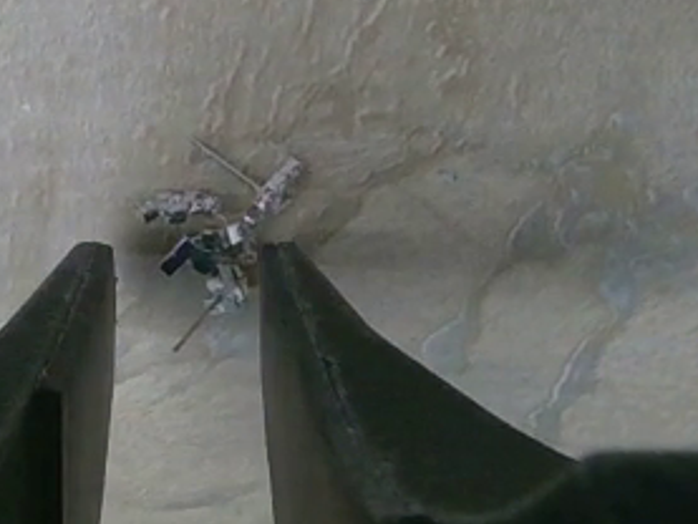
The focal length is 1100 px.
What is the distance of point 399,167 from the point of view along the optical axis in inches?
5.96

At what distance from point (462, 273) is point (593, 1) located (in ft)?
0.14

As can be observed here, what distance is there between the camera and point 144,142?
148mm

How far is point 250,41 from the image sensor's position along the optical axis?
14.1 cm

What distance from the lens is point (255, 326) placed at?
0.16m

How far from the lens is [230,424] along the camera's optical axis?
0.568 ft

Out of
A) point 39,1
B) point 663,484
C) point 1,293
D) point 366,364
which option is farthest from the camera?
point 1,293

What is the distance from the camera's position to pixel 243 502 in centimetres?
18.1

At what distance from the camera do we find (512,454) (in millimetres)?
83

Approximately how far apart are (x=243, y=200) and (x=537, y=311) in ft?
0.15

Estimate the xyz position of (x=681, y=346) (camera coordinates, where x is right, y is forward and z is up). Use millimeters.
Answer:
(47, 168, -12)

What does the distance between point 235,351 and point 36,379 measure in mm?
73

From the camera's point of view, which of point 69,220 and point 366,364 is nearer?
point 366,364

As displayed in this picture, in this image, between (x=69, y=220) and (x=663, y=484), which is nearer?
(x=663, y=484)

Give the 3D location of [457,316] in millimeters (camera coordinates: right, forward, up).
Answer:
(15, 164, -8)

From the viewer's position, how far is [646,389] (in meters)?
0.17

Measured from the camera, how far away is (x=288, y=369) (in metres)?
0.11

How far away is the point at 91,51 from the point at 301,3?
2.8cm

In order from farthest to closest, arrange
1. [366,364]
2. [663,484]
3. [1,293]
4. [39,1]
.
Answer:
[1,293] → [39,1] → [366,364] → [663,484]

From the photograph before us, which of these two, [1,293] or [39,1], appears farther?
[1,293]

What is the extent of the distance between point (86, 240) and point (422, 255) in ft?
0.16

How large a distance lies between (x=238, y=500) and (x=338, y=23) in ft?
0.27

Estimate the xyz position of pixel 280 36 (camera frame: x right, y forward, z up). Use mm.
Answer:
(-9, 141, 29)
